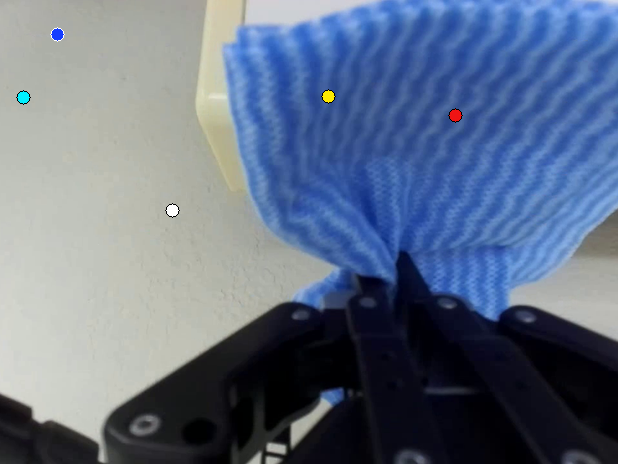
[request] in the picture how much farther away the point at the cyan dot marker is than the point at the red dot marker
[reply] 0.433 m
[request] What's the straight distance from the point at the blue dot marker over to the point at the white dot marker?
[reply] 0.334 m
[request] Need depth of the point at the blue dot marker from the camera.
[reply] 0.605 m
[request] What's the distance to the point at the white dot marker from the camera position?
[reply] 0.465 m
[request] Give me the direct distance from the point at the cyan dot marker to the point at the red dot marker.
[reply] 0.597 m
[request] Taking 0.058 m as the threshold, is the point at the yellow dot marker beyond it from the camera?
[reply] yep
